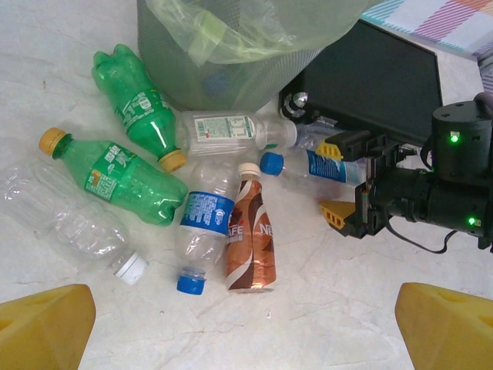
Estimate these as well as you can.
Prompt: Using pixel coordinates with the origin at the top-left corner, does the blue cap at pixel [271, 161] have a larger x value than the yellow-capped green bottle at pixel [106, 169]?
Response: yes

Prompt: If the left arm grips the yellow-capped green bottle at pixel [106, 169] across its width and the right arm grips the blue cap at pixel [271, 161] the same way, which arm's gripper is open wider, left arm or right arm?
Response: left arm

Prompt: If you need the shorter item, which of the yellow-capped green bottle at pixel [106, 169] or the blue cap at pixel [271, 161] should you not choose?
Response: the yellow-capped green bottle

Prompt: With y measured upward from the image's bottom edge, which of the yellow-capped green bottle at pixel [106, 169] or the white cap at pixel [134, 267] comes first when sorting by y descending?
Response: the yellow-capped green bottle

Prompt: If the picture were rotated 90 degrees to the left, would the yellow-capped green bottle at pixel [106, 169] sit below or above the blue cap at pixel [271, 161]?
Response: below

